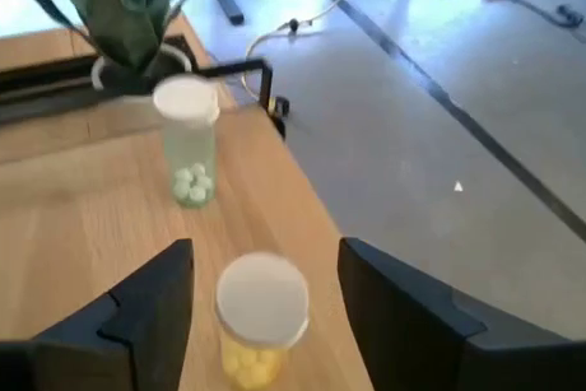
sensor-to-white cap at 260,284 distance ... 0.115 meters
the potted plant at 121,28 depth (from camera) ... 0.328 meters
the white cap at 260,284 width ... 0.025 meters
